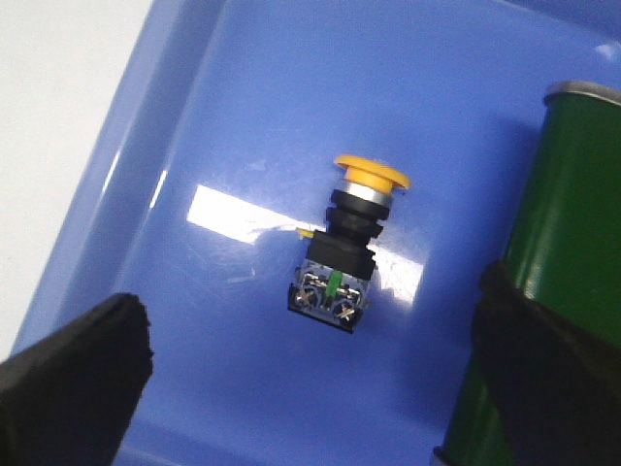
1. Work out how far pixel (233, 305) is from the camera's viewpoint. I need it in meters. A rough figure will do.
0.24
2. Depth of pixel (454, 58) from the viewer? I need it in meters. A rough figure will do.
0.25
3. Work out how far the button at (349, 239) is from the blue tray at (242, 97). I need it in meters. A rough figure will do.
0.09
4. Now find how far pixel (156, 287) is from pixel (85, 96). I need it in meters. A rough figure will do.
0.10
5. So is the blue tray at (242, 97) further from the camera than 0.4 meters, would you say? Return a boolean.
false
